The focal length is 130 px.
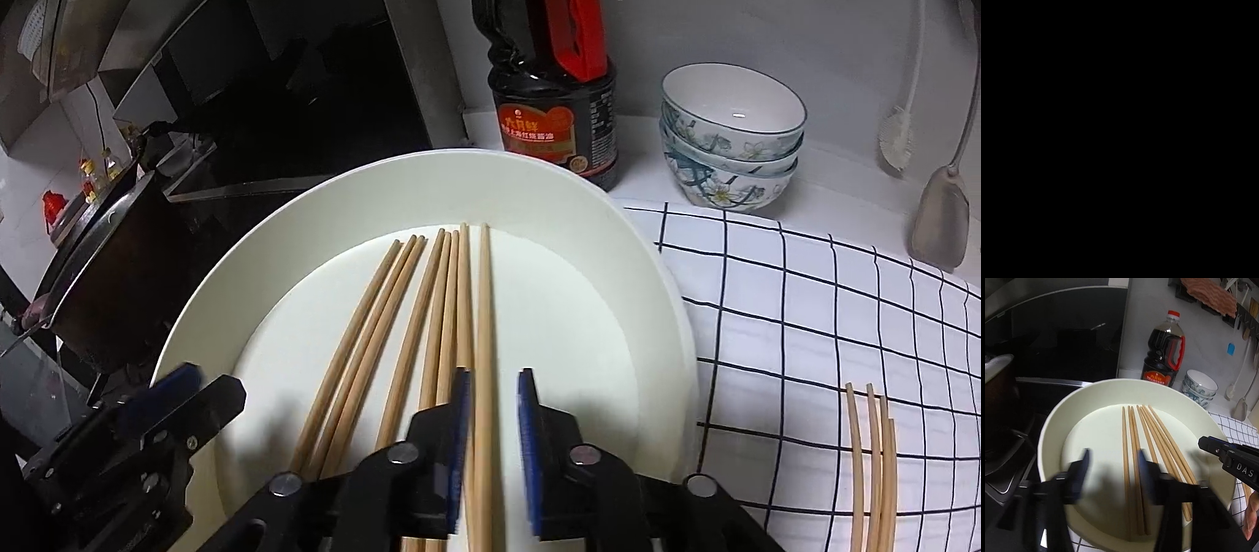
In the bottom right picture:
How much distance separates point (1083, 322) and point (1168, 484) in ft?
1.174

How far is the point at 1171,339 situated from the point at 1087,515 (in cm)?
36.8

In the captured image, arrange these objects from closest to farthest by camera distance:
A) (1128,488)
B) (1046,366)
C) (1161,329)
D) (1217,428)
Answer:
(1128,488), (1217,428), (1161,329), (1046,366)

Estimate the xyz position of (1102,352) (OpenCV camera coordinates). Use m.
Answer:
(-0.051, -0.167, 0.310)

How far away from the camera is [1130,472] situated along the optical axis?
0.171 meters

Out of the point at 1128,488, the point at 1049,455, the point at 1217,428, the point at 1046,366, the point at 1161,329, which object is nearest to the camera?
the point at 1049,455

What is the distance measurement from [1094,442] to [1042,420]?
133 mm

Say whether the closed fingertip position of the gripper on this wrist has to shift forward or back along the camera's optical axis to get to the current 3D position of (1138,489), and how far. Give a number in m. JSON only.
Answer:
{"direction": "forward", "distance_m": 0.023}

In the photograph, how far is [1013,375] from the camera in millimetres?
151

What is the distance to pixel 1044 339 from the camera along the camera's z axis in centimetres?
28.2

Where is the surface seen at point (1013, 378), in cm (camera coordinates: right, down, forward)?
(-17.8, -6.3, 15.2)

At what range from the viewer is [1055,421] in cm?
15.8

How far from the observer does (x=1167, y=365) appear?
0.302 metres

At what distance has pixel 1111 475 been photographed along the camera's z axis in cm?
16.4

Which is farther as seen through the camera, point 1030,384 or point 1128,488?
point 1030,384

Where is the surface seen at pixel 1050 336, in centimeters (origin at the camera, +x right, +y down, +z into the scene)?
(-20.0, -22.8, 27.8)

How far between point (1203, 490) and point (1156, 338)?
1.018 feet

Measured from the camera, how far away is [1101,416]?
0.806 ft

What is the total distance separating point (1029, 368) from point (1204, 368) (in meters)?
0.622

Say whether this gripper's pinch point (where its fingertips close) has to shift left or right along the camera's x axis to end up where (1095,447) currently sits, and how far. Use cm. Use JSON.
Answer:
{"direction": "left", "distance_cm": 3.3}

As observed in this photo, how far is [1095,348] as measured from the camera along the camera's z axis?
0.305 m

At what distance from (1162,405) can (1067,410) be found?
19.9 cm

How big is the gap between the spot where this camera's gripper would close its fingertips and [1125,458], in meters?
0.064

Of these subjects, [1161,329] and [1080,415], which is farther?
[1161,329]

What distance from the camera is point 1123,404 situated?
0.921 feet

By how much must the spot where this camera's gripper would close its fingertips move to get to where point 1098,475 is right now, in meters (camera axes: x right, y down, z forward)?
(-0.023, 0.043, 0.031)

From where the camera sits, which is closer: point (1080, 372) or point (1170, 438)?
point (1170, 438)
